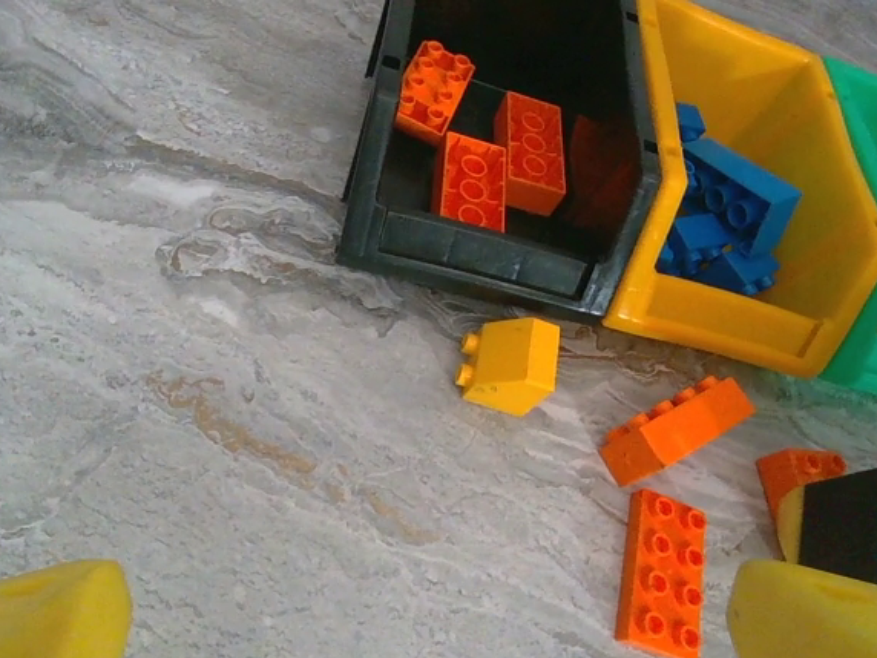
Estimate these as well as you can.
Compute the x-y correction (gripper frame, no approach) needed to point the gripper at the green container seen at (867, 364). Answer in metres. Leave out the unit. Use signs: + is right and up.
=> [0.217, -0.052]
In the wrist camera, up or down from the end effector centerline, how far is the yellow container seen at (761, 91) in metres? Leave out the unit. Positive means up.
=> 0.068
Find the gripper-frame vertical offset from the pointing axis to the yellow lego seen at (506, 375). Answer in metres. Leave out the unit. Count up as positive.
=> -0.035
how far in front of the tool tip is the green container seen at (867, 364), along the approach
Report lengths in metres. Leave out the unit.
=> 0.199
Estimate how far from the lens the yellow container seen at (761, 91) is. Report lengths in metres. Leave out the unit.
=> 0.343
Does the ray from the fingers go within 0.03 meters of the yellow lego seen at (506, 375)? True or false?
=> False
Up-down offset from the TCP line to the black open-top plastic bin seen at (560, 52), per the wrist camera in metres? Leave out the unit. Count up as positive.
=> 0.087
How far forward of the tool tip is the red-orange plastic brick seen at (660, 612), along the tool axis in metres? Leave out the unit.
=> 0.104
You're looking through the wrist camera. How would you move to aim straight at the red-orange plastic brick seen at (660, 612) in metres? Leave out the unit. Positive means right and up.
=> [0.092, -0.117]
